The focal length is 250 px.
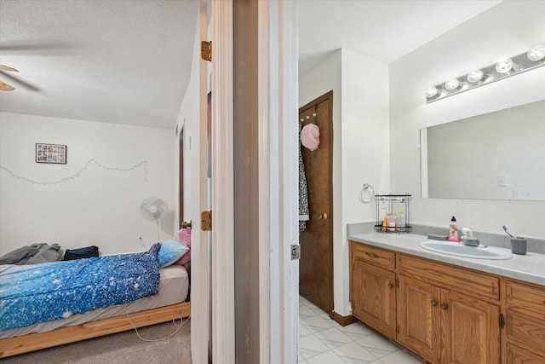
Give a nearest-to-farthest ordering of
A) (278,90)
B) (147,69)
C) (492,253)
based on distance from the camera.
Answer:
1. (278,90)
2. (492,253)
3. (147,69)

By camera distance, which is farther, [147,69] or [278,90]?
[147,69]

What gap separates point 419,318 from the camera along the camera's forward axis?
5.43ft

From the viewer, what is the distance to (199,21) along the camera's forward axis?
120 cm

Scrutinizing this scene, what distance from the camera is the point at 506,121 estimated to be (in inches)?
68.4

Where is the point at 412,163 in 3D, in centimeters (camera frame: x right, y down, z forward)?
(130, -17, 228)

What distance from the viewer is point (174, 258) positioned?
2449 millimetres

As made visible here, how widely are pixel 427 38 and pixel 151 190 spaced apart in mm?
4801

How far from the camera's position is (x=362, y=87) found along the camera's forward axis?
238 centimetres

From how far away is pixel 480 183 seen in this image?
1.86 m

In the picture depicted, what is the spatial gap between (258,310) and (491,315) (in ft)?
4.21

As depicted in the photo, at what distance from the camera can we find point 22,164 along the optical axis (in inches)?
158

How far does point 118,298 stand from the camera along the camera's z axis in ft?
6.79

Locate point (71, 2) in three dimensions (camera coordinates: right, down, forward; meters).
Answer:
(-1.36, -1.22, 1.67)

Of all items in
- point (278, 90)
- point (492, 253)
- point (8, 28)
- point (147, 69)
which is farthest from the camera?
point (147, 69)

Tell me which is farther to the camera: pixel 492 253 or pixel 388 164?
pixel 388 164

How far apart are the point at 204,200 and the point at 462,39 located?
2323 mm

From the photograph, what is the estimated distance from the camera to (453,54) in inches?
78.9

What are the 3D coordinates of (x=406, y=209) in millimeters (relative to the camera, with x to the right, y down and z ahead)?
(1264, 257, 2318)

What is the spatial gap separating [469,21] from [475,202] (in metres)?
1.38

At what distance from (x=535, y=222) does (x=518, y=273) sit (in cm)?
62

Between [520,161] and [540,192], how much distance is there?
231 mm

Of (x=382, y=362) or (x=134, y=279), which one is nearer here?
(x=382, y=362)
